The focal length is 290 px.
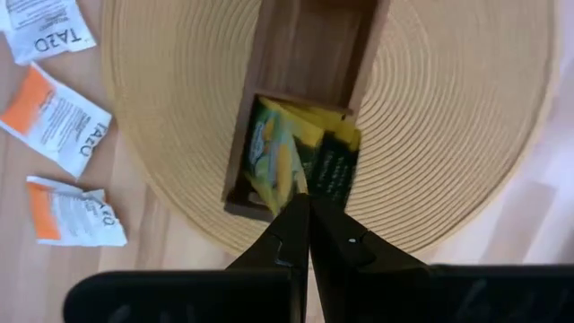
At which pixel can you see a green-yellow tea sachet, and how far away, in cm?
(280, 161), 18.4 cm

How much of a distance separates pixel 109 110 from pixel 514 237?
0.388 metres

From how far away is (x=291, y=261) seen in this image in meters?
0.060

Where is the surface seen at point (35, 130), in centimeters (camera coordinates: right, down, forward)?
(-21.0, -2.6, 24.1)

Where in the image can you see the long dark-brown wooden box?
[305, 99]

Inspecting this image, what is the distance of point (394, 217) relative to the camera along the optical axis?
0.270 meters

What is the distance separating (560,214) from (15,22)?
495 mm

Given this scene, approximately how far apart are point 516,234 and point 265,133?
0.265m

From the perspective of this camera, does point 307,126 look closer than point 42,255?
Yes

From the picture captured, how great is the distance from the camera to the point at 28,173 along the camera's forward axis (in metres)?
0.252

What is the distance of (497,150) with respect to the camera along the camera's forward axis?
257 millimetres

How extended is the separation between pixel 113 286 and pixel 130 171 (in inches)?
9.87

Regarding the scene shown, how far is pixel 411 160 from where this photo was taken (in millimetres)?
257

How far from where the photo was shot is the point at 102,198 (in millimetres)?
258

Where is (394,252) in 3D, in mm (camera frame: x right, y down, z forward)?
(24, 20, 64)

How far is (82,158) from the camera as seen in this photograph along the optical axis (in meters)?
0.247

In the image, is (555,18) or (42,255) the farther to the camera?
(42,255)

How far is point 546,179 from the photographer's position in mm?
266

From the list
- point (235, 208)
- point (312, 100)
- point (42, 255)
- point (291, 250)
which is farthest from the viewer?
point (42, 255)
